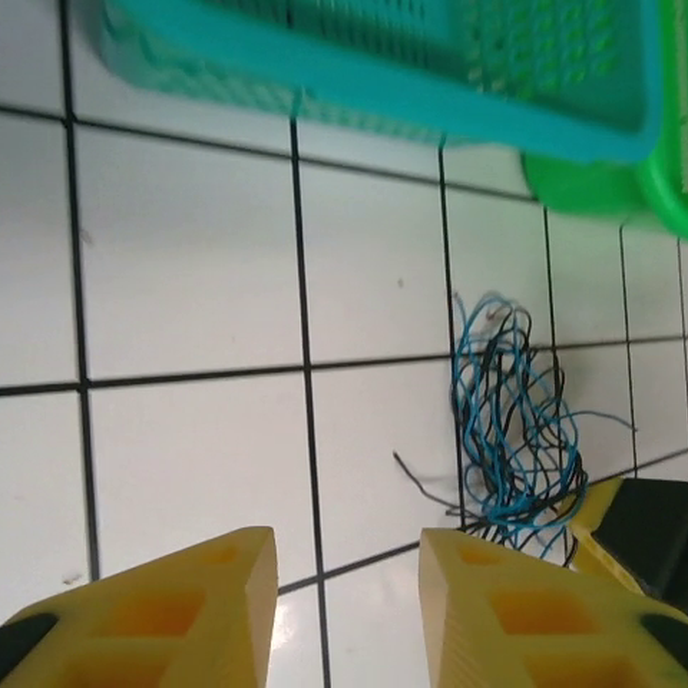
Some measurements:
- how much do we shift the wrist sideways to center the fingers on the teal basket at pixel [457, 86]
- 36 millimetres right
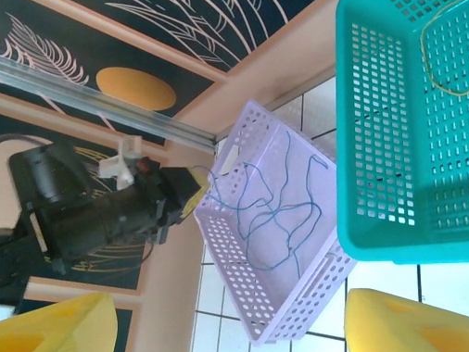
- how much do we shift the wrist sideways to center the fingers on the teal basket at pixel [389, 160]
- 189 millimetres right
